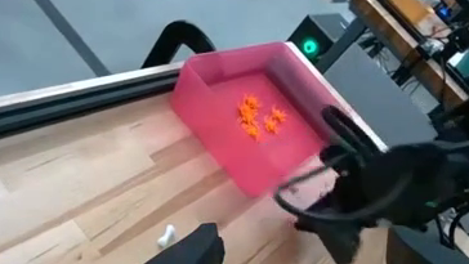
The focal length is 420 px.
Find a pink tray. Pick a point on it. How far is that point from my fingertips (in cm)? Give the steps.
Where the fingertips would meet: pixel (309, 247), depth: about 11.0 cm
Pink tray: pixel (266, 72), depth: about 71.8 cm
Ahead = object depth - fingertip depth = 71.8 - 11.0 = 60.8 cm
Right of the fingertips: about -1.8 cm
Down from the fingertips: about -19.4 cm
Distance = sqrt(ahead^2 + right^2 + down^2) = sqrt(60.8^2 + (-1.8)^2 + (-19.4)^2) = 63.8 cm
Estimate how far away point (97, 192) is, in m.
0.396
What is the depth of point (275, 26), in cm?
316.6
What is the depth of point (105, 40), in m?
1.904
